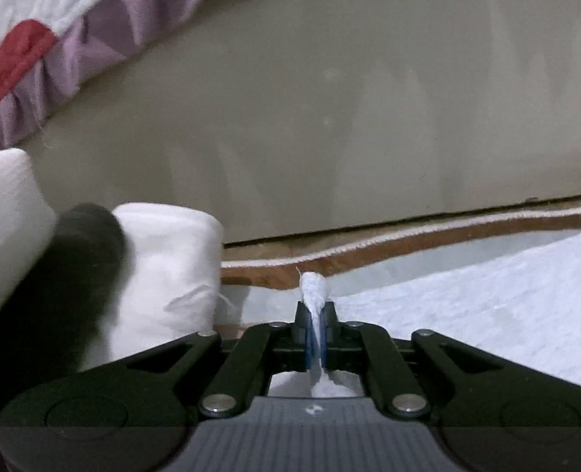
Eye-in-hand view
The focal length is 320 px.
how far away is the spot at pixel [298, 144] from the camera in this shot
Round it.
0.18 metres
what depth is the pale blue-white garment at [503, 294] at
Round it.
0.12 metres
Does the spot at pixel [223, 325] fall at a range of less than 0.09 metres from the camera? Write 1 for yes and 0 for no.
0
